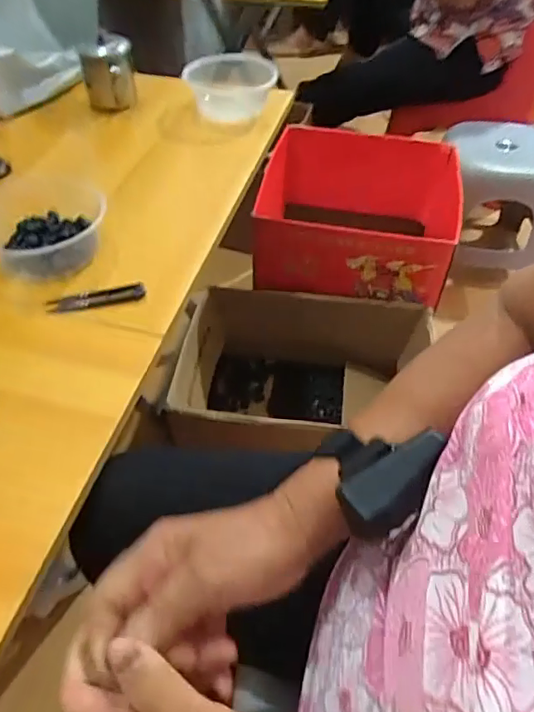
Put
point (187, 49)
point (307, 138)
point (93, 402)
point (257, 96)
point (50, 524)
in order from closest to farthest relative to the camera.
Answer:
1. point (50, 524)
2. point (93, 402)
3. point (257, 96)
4. point (307, 138)
5. point (187, 49)

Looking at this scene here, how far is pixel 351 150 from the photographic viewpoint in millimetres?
1108

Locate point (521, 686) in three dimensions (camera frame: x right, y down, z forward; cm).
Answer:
(8.3, 10.8, 17.1)

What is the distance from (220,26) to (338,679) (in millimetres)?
1916

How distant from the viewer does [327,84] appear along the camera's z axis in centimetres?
128.6

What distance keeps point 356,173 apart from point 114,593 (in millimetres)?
1052

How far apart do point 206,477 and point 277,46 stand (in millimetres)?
2144

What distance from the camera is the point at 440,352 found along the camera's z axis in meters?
0.334

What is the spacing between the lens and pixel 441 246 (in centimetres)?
86.6

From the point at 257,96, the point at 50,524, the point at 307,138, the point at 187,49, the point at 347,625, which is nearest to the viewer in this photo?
the point at 347,625

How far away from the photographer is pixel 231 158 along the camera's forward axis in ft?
2.570

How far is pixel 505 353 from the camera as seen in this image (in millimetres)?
311

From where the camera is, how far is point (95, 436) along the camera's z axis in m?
0.444

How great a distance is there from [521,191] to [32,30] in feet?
3.366

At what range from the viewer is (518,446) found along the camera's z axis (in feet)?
0.677

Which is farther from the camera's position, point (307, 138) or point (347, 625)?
point (307, 138)

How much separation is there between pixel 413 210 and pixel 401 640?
1.105 metres

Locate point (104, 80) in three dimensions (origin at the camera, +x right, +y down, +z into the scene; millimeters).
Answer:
(-247, -420, 796)

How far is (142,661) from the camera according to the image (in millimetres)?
258

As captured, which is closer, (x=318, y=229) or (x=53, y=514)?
(x=53, y=514)

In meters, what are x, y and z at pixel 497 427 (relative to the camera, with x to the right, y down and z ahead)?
(0.099, 0.031, 0.223)

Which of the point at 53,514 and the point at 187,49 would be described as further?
the point at 187,49

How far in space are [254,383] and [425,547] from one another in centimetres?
83.3
